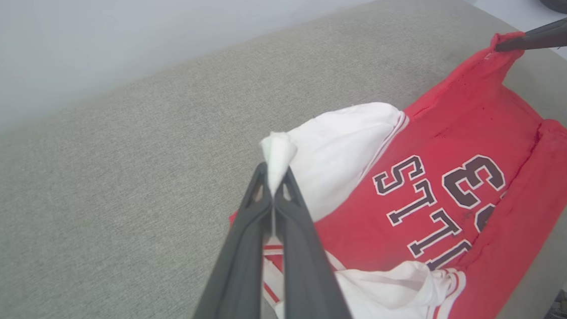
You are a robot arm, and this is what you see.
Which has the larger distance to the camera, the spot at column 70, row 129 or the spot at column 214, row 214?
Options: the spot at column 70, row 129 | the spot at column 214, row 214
the spot at column 70, row 129
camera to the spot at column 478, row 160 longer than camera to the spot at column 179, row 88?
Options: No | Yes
No
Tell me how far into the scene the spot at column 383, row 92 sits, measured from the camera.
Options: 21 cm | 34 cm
34 cm
